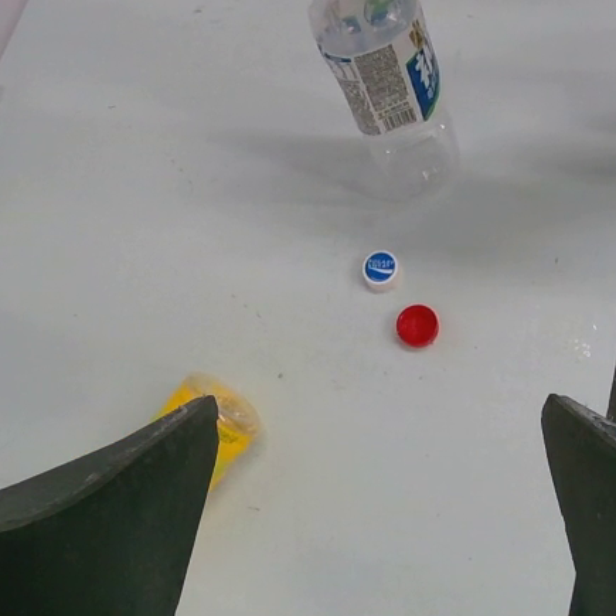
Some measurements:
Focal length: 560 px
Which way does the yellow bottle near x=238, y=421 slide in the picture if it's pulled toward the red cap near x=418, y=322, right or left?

Right

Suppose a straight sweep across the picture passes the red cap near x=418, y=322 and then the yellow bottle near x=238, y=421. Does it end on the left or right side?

Left

